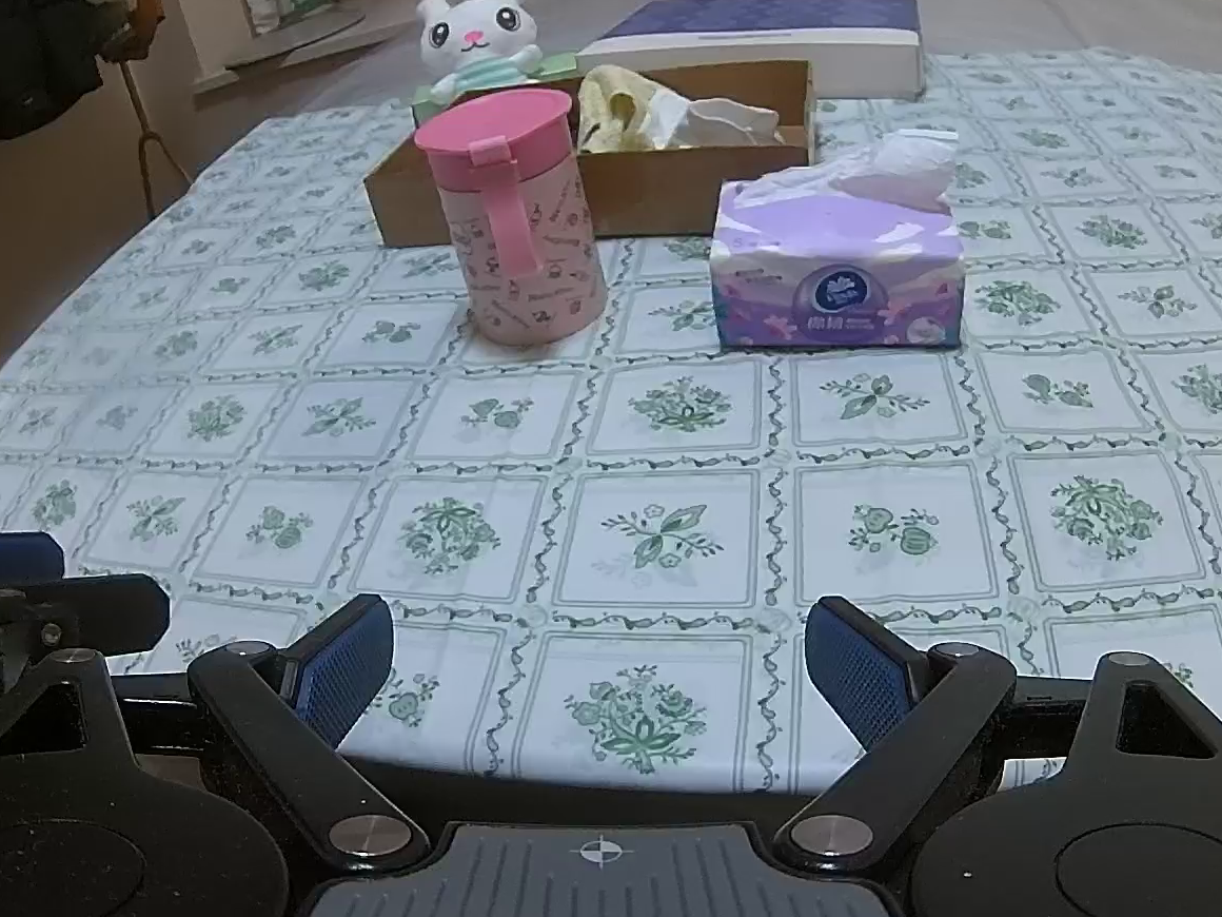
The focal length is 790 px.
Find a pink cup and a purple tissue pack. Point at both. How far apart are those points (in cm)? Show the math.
Pink cup: pixel (498, 154), depth ~ 40.0 cm
Purple tissue pack: pixel (826, 268), depth ~ 39.0 cm
Offset across the image ~ 18.1 cm
Depth offset = 40.0 - 39.0 = 1.0 cm
Total distance = sqrt(offset across the image**2 + depth offset**2) = sqrt(18.1**2 + 1.0**2) = 18.1 cm
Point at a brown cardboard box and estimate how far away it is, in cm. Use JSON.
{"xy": [639, 192], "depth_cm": 53.4}
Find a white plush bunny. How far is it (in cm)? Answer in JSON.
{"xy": [475, 44], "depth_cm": 74.5}
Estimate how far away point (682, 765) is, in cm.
26.0
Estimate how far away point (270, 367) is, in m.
0.513
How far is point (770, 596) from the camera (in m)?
0.309
